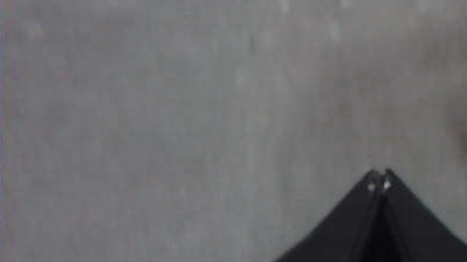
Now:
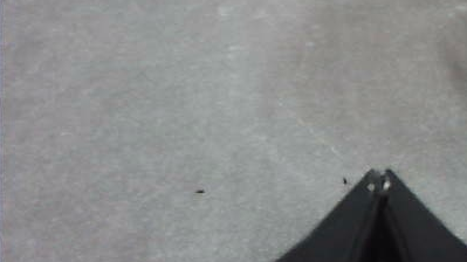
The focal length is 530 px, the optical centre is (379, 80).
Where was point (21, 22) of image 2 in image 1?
[49, 89]
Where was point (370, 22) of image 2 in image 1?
[380, 90]
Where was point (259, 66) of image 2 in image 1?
[274, 137]
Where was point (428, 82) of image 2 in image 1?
[437, 156]
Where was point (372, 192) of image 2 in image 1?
on the gripper
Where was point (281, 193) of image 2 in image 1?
out of view
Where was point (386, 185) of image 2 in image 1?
on the gripper
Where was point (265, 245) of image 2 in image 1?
out of view
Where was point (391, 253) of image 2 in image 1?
on the gripper
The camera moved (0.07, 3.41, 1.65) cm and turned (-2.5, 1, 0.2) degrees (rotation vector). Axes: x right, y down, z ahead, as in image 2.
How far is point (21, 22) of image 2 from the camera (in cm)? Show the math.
Match in image 1: (49, 89)
Lens distortion: small
Without the rotation = (49, 89) rotated by (2.5, -1, -0.2) degrees = (36, 67)
Parallax in y = 67 − 22 = 45 px
Pixels from centre = 67 − 80 = -13 px
Depth = (focal length × move down − pixels from centre × move ahead) ÷ parallax = (530 × 3.41 − (-13) × 1.65) ÷ 45 = (1807.3 − (-21.45)) ÷ 45 = 1828.75 ÷ 45 = 40.6 cm
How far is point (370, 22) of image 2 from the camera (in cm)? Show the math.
Match in image 1: (380, 90)
Lens distortion: small
Without the rotation = (380, 90) rotated by (2.5, -1, -0.2) degrees = (371, 67)
Parallax in y = 67 − 22 = 45 px
Pixels from centre = 67 − 80 = -13 px
Depth = (focal length × move down − pixels from centre × move ahead) ÷ parallax = (530 × 3.41 − (-13) × 1.65) ÷ 45 = (1807.3 − (-21.45)) ÷ 45 = 1828.75 ÷ 45 = 40.6 cm
